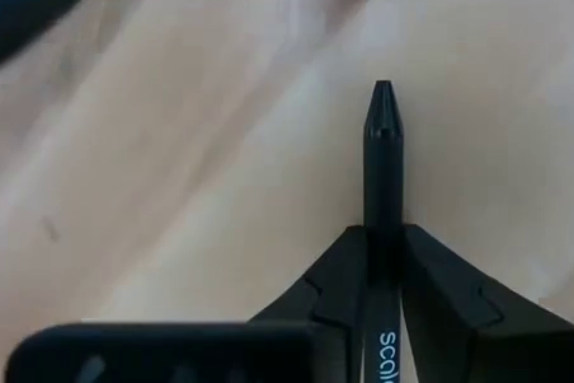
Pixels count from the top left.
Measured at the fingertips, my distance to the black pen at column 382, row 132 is 3.2 cm.
